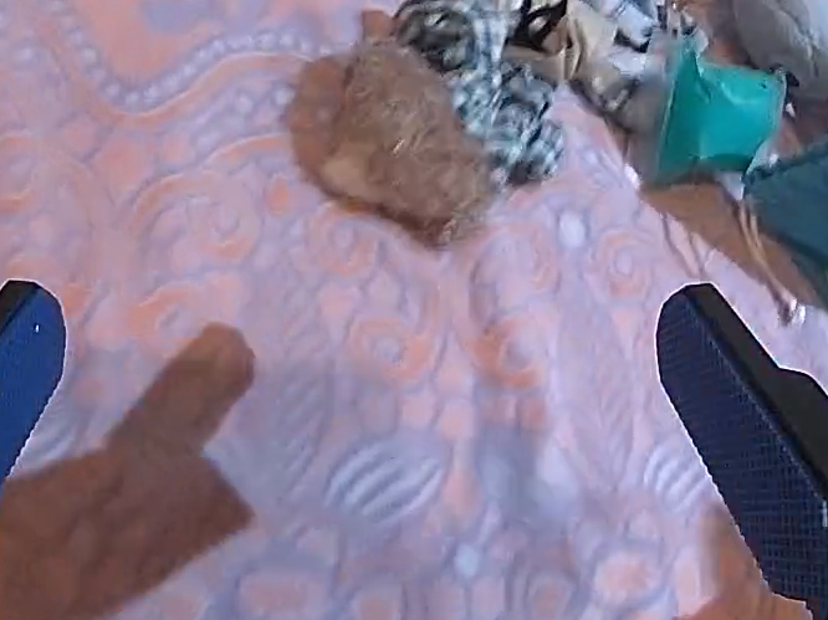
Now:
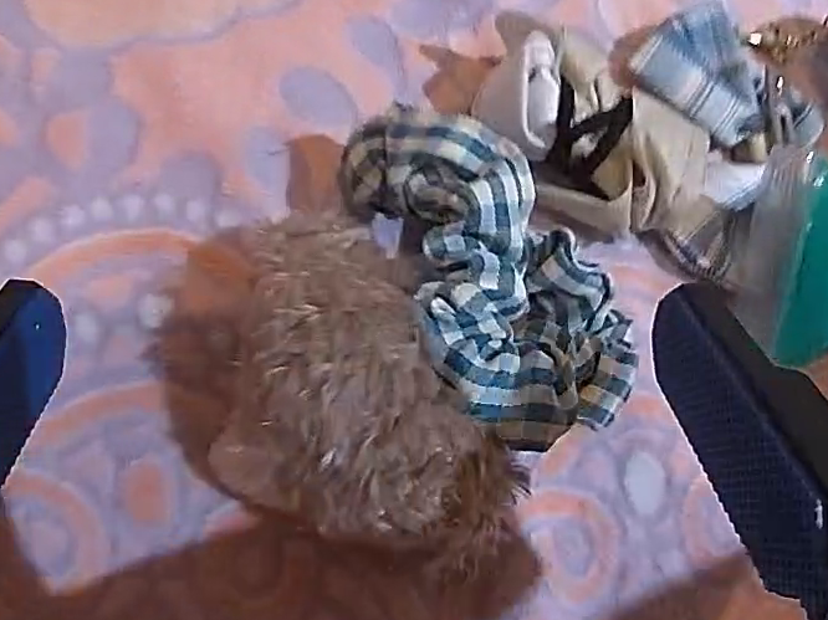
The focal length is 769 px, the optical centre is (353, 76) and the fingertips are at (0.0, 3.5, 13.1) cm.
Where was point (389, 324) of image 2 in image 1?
[429, 85]
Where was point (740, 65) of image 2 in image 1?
out of view
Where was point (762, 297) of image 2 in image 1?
[649, 132]
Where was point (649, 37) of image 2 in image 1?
out of view
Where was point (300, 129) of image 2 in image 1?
[366, 5]
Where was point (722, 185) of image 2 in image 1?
[627, 62]
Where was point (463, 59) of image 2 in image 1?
out of view
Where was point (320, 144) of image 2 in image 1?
[378, 15]
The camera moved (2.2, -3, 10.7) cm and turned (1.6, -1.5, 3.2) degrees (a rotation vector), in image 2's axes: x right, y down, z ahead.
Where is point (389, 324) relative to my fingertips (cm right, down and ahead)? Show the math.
In image 1: (429, 85)
Lens distortion: small
Without the rotation = (429, 85) rotated by (-1.6, 1.5, -3.2) degrees = (450, 102)
Shift in y = 102 - 324 = -222 px
Pixels from centre = 102 - 76 = 26 px
Depth = (focal length × move down - pixels from centre × move ahead) / shift = (769 × (-3) - 26 × 10.7) / (-222) = (-2307 - 278.2) / (-222) = -2585.2 / (-222) = 11.6 cm
Right of the camera = (x - centre x) × depth / focal length = (389 - 353) × 11.6 / 769 = 0.5 cm
Down from the camera = (y - centre y) × depth / focal length = (324 - 76) × 11.6 / 769 = 3.7 cm
From the fingertips = (right, down, depth) - fingertips = (0.5, 3.7, 11.6) - (0.0, 3.5, 13.1) = (0.5, 0.2, -1.5) cm
Between the fingers? yes
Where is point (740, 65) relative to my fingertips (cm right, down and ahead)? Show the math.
In image 1: out of view, so can't triangulate
Depth by eye ≈ 19.7 cm
Right of the camera ≈ 10.9 cm
Down from the camera ≈ -0.3 cm
From the fingertips = (right, down, depth) - fingertips = (10.9, -0.3, 19.7) - (0.0, 3.5, 13.1) = (10.9, -3.8, 6.6) cm
Between the fingers? no
